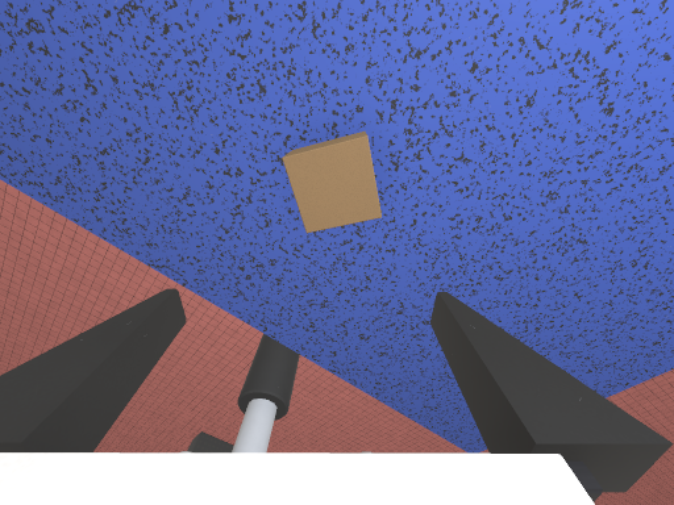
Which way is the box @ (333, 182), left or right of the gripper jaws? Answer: It's right for the box @ (333, 182).
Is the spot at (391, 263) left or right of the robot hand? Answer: Right!
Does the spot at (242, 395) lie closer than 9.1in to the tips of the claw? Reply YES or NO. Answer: NO
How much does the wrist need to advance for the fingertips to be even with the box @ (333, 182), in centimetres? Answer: About 15.0cm, forward only.
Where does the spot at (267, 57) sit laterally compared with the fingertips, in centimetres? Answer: 4.8cm left.
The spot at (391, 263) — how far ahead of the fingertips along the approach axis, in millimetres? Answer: 202mm in the pointing direction.
